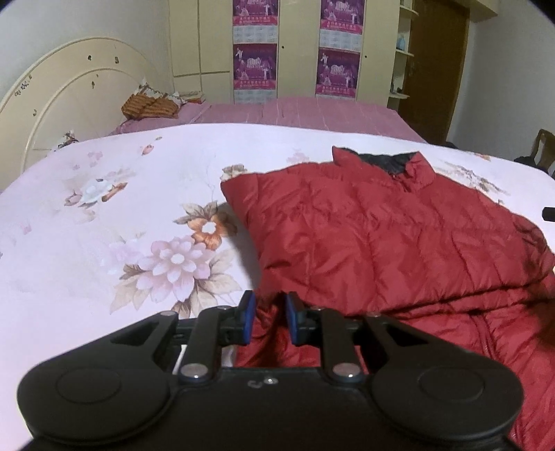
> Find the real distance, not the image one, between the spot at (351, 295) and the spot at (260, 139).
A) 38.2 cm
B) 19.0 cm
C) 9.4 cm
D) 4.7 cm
A) 38.2 cm
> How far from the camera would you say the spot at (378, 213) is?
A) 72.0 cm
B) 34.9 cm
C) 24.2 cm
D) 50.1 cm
C) 24.2 cm
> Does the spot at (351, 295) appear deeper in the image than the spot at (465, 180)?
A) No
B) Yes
A) No
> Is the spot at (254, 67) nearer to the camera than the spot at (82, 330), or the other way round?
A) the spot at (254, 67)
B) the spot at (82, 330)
B) the spot at (82, 330)
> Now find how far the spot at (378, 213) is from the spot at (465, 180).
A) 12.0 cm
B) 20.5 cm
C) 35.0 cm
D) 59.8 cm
C) 35.0 cm
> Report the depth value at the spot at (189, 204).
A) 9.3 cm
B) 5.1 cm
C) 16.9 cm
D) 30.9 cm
D) 30.9 cm
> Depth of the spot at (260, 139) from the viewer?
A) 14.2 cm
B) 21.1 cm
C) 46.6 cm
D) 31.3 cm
C) 46.6 cm
